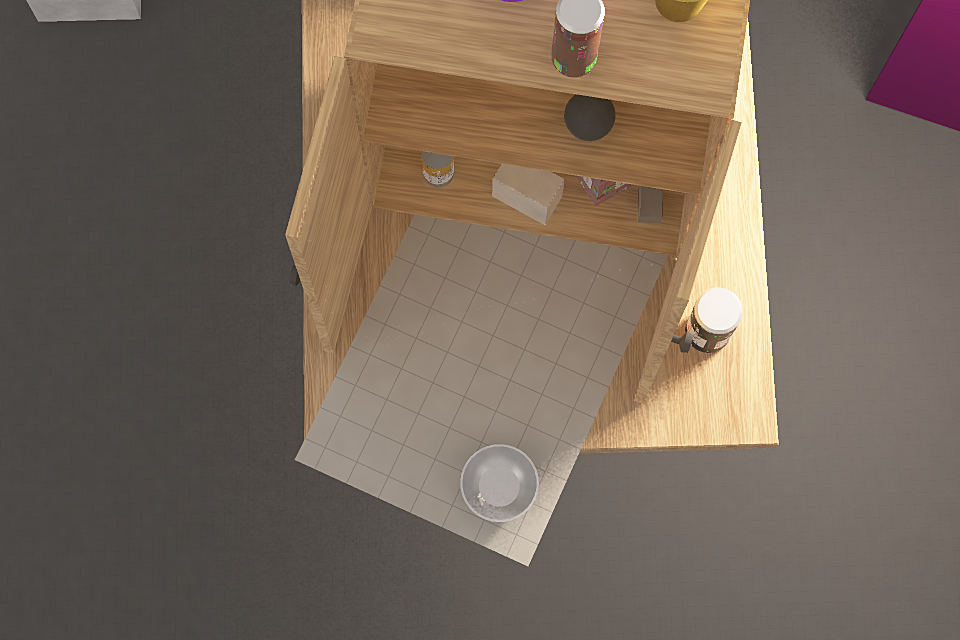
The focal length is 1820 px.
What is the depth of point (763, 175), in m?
3.525
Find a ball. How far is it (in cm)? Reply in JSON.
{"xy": [589, 117], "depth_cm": 232.3}
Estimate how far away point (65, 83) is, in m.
3.566
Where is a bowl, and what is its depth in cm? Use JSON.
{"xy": [499, 483], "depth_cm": 255.2}
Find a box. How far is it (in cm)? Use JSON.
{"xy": [528, 190], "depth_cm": 257.4}
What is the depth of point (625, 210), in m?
2.653
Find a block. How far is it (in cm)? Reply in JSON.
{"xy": [650, 205], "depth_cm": 262.4}
